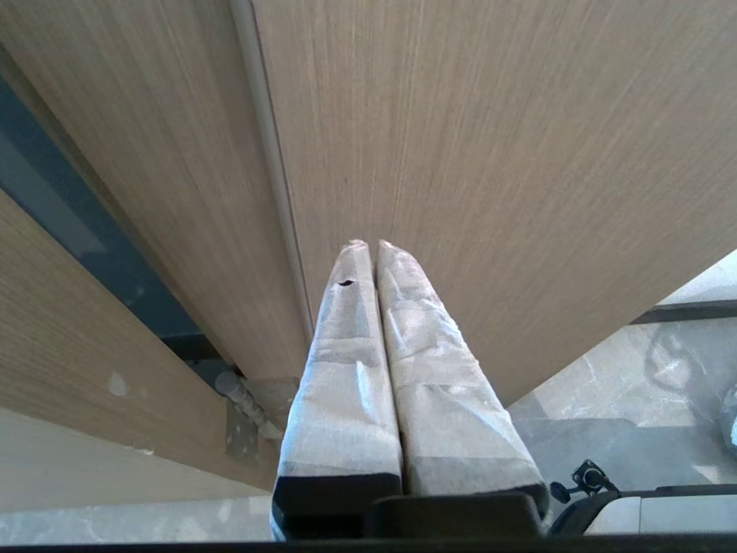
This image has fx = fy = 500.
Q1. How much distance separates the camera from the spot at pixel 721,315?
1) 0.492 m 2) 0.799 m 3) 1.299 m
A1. 2

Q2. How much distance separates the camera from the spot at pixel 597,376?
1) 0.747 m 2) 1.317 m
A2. 1

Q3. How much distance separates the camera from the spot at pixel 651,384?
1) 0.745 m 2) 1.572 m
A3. 1

